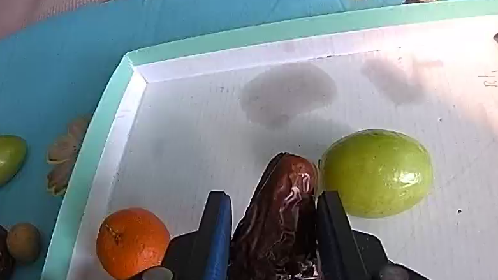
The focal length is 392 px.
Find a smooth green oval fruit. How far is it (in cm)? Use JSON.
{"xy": [378, 171], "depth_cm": 15.3}
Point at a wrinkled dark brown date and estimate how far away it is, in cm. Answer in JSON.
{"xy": [274, 254], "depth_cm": 11.3}
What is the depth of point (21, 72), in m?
0.36
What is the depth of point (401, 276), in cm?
7.7
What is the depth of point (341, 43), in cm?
24.4
